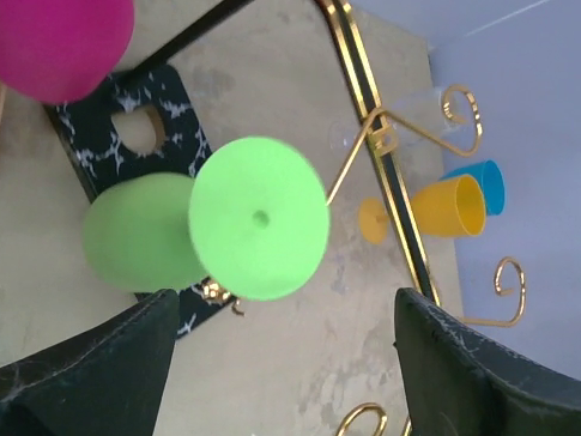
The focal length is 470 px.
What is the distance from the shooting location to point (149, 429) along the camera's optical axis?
0.398ft

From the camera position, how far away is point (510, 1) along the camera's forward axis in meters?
0.820

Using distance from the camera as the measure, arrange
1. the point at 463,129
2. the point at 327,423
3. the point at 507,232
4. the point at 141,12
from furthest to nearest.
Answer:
the point at 463,129, the point at 507,232, the point at 327,423, the point at 141,12

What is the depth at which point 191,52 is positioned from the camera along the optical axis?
21.35 inches

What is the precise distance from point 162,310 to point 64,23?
7.52 inches

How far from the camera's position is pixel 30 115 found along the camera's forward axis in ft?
1.369

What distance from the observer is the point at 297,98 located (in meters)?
0.655

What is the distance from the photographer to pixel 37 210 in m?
0.410

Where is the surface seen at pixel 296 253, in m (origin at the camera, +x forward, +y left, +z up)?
(0.223, -0.003, -0.017)

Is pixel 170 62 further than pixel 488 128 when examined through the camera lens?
No

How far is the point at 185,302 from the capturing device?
1.546 feet

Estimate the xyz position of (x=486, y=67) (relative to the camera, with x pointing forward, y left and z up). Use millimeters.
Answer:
(900, -388, 297)

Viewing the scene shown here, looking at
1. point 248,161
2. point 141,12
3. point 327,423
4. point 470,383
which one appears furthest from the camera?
point 327,423

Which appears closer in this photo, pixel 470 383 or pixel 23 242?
pixel 470 383

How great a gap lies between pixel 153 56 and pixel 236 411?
14.79 inches

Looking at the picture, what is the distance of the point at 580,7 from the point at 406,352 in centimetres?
89.6

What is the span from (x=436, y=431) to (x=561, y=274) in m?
0.831

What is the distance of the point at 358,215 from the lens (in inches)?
28.00

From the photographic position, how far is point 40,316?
1.315 ft

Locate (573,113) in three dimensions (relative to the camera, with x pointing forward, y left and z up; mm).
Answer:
(786, -494, 183)

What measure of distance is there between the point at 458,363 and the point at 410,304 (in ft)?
0.130

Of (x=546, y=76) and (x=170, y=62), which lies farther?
(x=546, y=76)

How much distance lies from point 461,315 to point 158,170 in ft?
2.210
